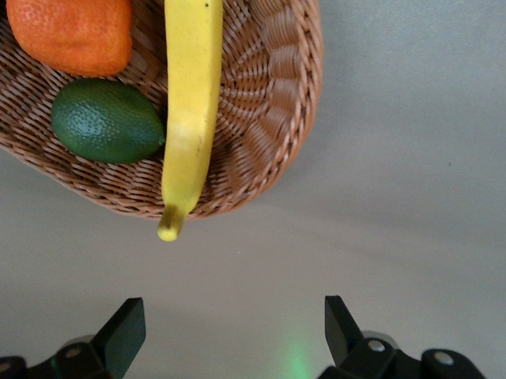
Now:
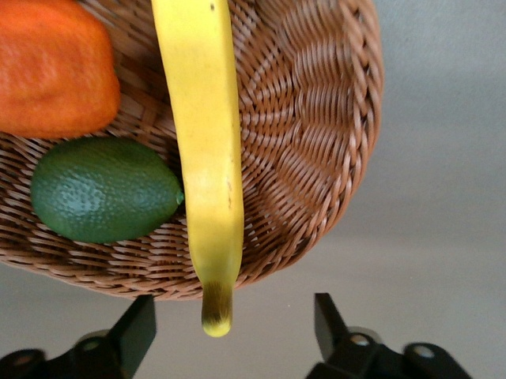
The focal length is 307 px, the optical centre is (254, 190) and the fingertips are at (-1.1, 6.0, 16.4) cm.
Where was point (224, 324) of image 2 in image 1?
[172, 232]
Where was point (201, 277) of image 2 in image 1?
[165, 201]
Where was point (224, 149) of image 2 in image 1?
[201, 111]
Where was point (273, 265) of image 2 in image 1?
[222, 207]
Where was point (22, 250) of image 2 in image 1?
[37, 154]
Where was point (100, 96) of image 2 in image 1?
[115, 51]
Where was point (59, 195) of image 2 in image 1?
[73, 117]
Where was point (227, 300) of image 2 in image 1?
[179, 219]
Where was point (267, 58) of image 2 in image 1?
[251, 48]
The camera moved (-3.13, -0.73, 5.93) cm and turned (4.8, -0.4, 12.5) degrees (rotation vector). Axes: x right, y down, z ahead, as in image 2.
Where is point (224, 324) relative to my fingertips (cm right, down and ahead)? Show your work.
In image 1: (172, 232)
Lens distortion: small
Corrected for the turn = (172, 232) rotated by (-4.8, 0.4, -12.5) degrees = (187, 275)
Shift in y = 275 - 324 = -49 px
Pixels from centre = 275 - 190 = 85 px
Depth = (focal length * move down - pixels from centre * move ahead) / shift = (307 * (-0.73) - 85 * 5.93) / (-49) = (-224.11 - 504.05) / (-49) = -728.16 / (-49) = 14.9 cm
Right of the camera = (x - centre x) * depth / focal length = (224 - 254) * 14.9 / 307 = -1.5 cm
Down from the camera = (y - centre y) * depth / focal length = (324 - 190) * 14.9 / 307 = 6.5 cm
Offset = (right, down, depth) - fingertips = (-1.5, 6.5, 14.9) - (-1.1, 6.0, 16.4) = (-0.4, 0.5, -1.5) cm
Would the fingertips close on that exact spot? yes
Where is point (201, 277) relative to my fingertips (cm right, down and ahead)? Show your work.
In image 1: (165, 201)
Lens distortion: small
Corrected for the turn = (165, 201) rotated by (-4.8, 0.4, -12.5) degrees = (174, 246)
Shift in y = 246 - 277 = -31 px
Pixels from centre = 246 - 190 = 56 px
Depth = (focal length * move down - pixels from centre * move ahead) / shift = (307 * (-0.73) - 56 * 5.93) / (-31) = (-224.11 - 332.08) / (-31) = -556.19 / (-31) = 17.9 cm
Right of the camera = (x - centre x) * depth / focal length = (201 - 254) * 17.9 / 307 = -3.1 cm
Down from the camera = (y - centre y) * depth / focal length = (277 - 190) * 17.9 / 307 = 5.1 cm
Offset = (right, down, depth) - fingertips = (-3.1, 5.1, 17.9) - (-1.1, 6.0, 16.4) = (-2.0, -0.9, 1.5) cm
Would the fingertips close on that exact spot? no
